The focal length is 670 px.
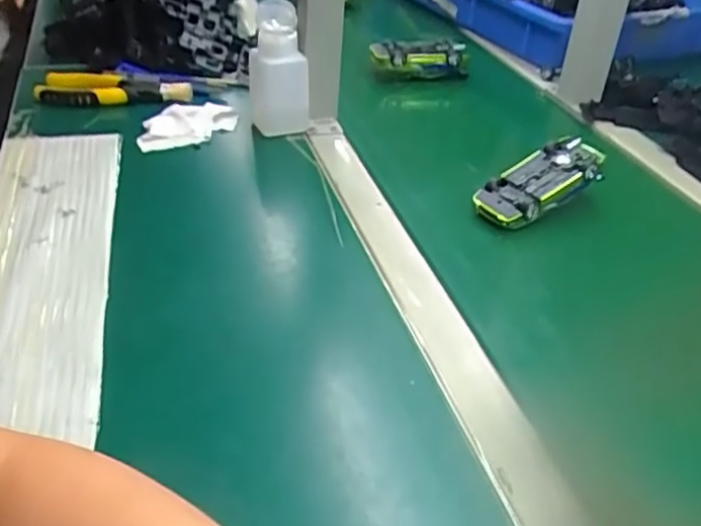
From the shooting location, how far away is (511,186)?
61.3cm

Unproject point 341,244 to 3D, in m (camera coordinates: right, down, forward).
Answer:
(-0.008, -0.016, 0.571)

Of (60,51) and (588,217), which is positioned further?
(60,51)

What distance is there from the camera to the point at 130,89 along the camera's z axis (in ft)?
2.572

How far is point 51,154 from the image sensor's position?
2.197 ft

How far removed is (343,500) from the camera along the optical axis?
37.1 cm

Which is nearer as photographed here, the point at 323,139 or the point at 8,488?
the point at 8,488

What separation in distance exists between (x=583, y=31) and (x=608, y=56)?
5.3cm

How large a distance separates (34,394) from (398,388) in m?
0.230

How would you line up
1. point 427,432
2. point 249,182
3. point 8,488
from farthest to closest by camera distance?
1. point 249,182
2. point 427,432
3. point 8,488

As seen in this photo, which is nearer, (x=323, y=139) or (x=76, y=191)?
(x=76, y=191)

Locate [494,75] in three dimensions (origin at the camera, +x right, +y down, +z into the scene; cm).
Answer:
(19.0, -24.6, 88.0)

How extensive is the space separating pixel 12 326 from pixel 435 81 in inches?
24.48

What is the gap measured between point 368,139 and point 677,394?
55.6 cm

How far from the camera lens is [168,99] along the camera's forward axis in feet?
2.551

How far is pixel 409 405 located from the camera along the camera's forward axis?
0.424 m

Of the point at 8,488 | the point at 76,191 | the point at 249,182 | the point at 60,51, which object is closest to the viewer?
the point at 8,488

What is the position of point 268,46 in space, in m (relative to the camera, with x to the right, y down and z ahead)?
(-0.085, -0.223, 0.691)

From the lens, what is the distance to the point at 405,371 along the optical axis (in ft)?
1.446

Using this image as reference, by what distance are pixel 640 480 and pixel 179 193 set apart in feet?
1.953

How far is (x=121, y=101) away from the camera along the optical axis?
76.7 centimetres

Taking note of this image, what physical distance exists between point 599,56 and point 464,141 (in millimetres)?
241

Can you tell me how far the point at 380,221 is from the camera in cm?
60.4
